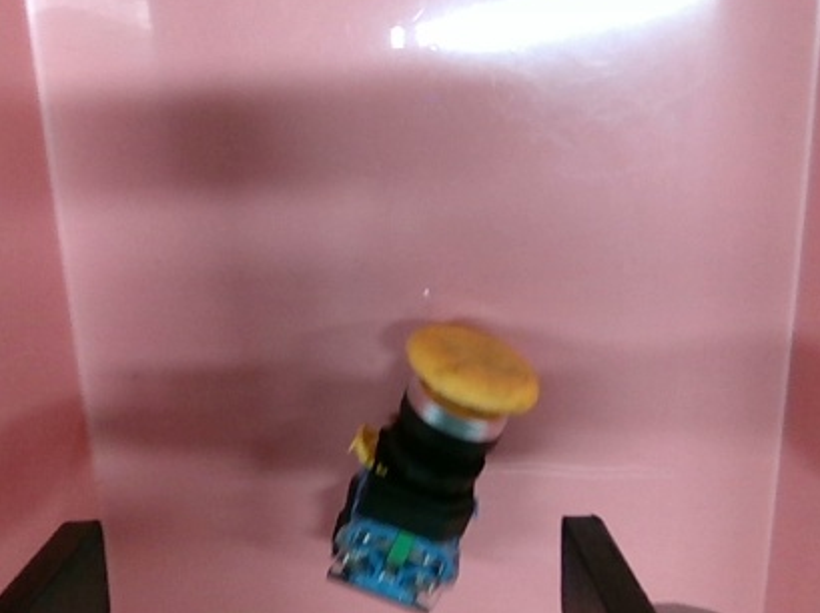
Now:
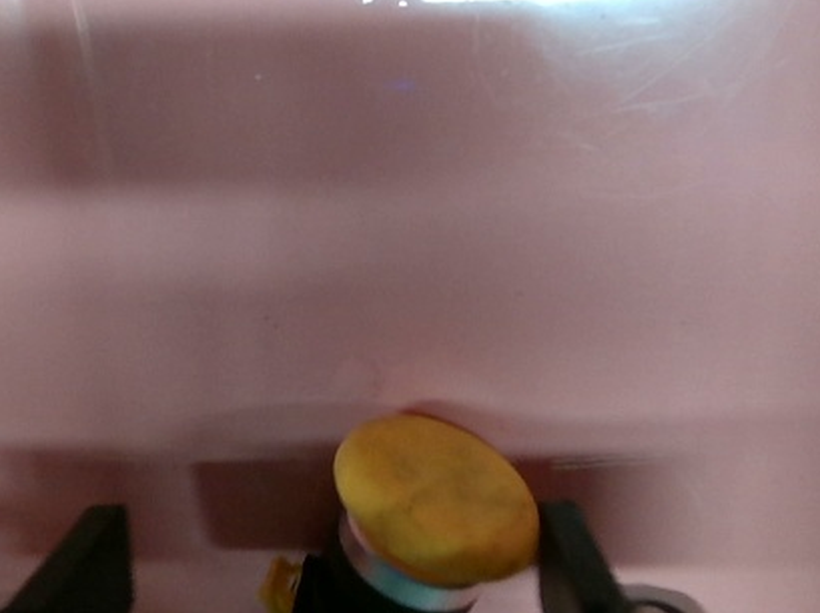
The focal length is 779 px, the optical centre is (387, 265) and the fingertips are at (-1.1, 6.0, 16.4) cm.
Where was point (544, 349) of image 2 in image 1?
[540, 280]
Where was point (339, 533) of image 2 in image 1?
[408, 395]
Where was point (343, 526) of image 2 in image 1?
[411, 388]
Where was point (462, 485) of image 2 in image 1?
[488, 360]
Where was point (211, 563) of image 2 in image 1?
[313, 438]
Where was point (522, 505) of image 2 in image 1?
[527, 375]
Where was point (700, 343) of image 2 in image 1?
[645, 275]
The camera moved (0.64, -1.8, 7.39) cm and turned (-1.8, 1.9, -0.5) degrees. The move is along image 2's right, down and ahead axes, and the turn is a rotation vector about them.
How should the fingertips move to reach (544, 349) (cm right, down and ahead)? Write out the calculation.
Match in image 1: (540, 280)
Lens distortion: small
Corrected for the turn = (540, 280) rotated by (1.8, -1.9, 0.5) degrees = (513, 257)
Shift in y = 257 - 349 = -92 px
Pixels from centre = 257 - 265 = -8 px
Depth = (focal length * move down - pixels from centre * move ahead) / shift = (779 * (-1.8) - (-8) * 7.39) / (-92) = (-1402.2 - (-59.12)) / (-92) = -1343.08 / (-92) = 14.6 cm
Right of the camera = (x - centre x) * depth / focal length = (544 - 387) * 14.6 / 779 = 2.9 cm
Down from the camera = (y - centre y) * depth / focal length = (349 - 265) * 14.6 / 779 = 1.6 cm
Offset = (right, down, depth) - fingertips = (2.9, 1.6, 14.6) - (-1.1, 6.0, 16.4) = (4.0, -4.4, -1.8) cm
Between the fingers? no
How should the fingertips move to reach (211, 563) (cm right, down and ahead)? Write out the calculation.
Match in image 1: (313, 438)
Lens distortion: small
Corrected for the turn = (313, 438) rotated by (1.8, -1.9, 0.5) degrees = (286, 412)
Shift in y = 412 - 563 = -151 px
Pixels from centre = 412 - 265 = 147 px
Depth = (focal length * move down - pixels from centre * move ahead) / shift = (779 * (-1.8) - 147 * 7.39) / (-151) = (-1402.2 - 1086.33) / (-151) = -2488.53 / (-151) = 16.5 cm
Right of the camera = (x - centre x) * depth / focal length = (211 - 387) * 16.5 / 779 = -3.7 cm
Down from the camera = (y - centre y) * depth / focal length = (563 - 265) * 16.5 / 779 = 6.3 cm
Offset = (right, down, depth) - fingertips = (-3.7, 6.3, 16.5) - (-1.1, 6.0, 16.4) = (-2.6, 0.3, 0.1) cm
Between the fingers? maybe
